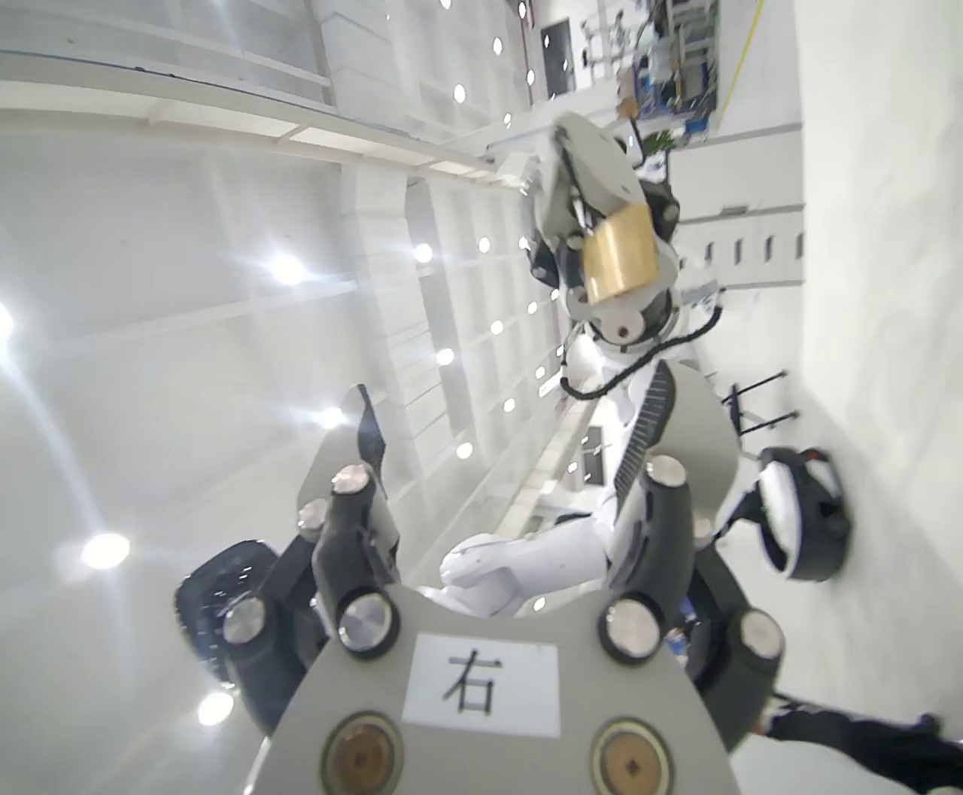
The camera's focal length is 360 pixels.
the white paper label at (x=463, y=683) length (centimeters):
2.5
